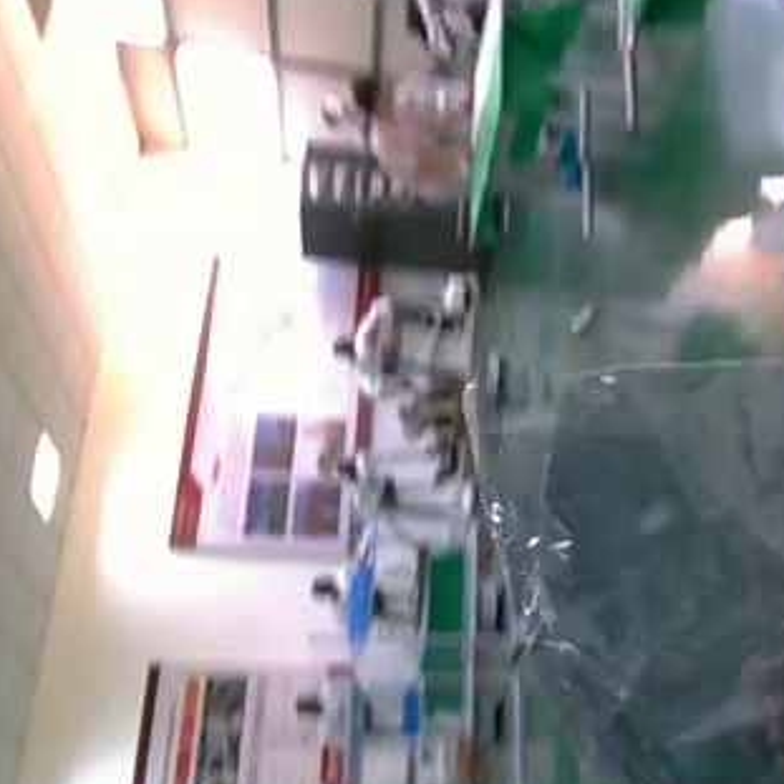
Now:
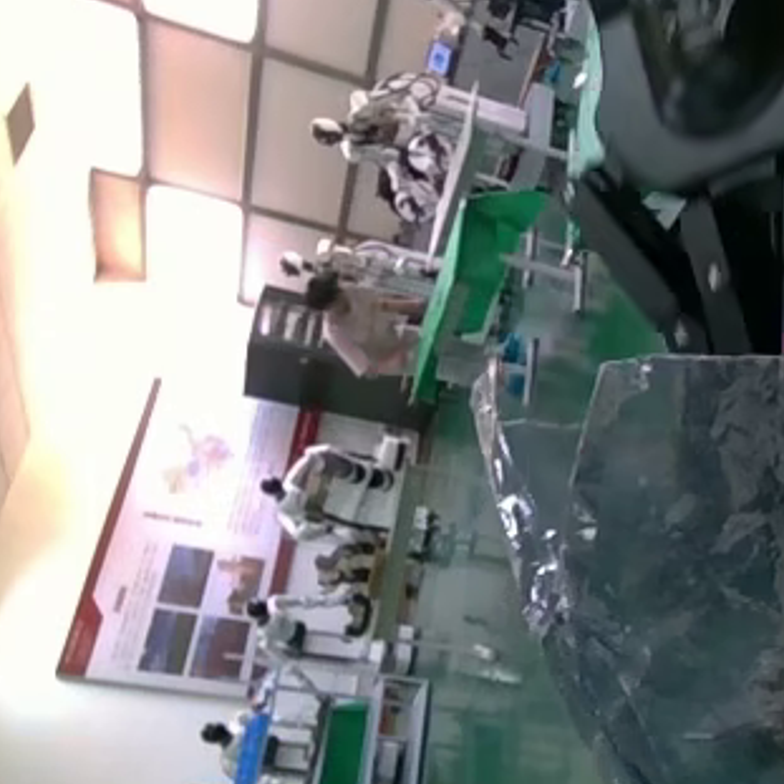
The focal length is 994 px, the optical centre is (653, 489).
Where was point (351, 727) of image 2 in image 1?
[450, 570]
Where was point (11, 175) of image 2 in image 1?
[40, 52]
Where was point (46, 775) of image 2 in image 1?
[176, 638]
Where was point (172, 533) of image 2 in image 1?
[255, 402]
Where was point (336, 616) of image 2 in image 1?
[423, 467]
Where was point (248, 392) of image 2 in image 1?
[307, 252]
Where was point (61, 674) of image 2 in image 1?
[174, 546]
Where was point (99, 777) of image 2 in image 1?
[224, 637]
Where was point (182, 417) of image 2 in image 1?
[246, 291]
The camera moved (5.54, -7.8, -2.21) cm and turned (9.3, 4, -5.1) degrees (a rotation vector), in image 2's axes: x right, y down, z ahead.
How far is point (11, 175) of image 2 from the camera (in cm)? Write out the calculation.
Match in image 1: (40, 52)
Lens distortion: too large to triangulate
Depth by eye ≈ 621.1 cm
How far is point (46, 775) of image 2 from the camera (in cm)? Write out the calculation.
Match in image 1: (176, 638)
Lens distortion: too large to triangulate
Depth by eye ≈ 659.4 cm
